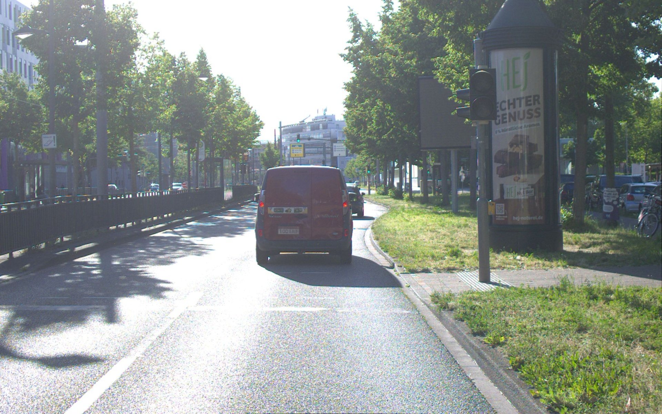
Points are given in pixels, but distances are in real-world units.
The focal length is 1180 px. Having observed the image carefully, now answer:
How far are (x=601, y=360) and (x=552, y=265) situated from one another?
1105 centimetres

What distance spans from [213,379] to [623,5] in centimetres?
1964

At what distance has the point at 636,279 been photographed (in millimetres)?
17512

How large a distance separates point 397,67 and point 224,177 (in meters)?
21.3

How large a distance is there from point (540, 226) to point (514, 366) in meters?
13.7

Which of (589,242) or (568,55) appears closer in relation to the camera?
(589,242)

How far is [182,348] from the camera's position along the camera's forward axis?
442 inches

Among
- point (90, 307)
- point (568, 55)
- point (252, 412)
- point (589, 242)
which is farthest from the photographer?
point (568, 55)

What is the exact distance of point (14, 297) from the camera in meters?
16.1

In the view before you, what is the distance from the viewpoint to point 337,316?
45.5ft

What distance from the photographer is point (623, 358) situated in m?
9.24

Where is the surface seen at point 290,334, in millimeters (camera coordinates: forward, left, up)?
(12280, 396, -1357)

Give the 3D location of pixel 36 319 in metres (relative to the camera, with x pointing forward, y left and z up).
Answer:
(13.57, 3.36, -1.33)

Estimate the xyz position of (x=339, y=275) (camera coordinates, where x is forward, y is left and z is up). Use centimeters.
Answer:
(1956, -17, -120)

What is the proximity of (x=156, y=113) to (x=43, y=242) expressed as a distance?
641 inches

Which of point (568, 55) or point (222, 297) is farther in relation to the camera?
point (568, 55)

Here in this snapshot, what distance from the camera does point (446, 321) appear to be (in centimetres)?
1314

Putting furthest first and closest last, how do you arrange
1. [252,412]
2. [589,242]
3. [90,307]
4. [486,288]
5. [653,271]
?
[589,242]
[653,271]
[486,288]
[90,307]
[252,412]

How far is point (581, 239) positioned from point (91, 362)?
1893cm

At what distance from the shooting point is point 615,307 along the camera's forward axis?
13.0 meters

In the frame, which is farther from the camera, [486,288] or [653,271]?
[653,271]

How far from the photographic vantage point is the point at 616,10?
27.0m

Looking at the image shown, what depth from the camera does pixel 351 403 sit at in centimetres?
861
